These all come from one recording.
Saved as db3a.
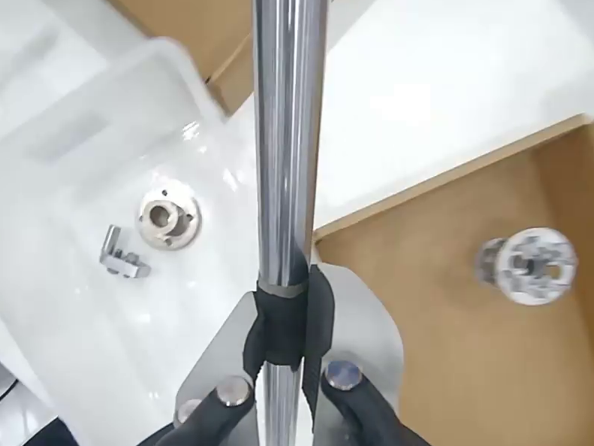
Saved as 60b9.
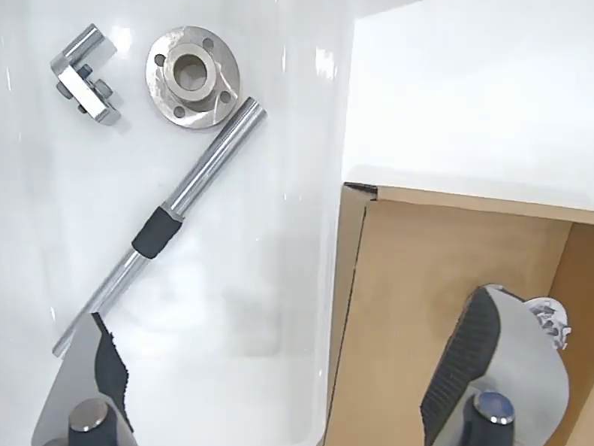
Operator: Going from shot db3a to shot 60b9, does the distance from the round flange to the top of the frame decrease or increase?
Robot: decrease
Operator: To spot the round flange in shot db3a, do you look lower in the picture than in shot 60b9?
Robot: yes
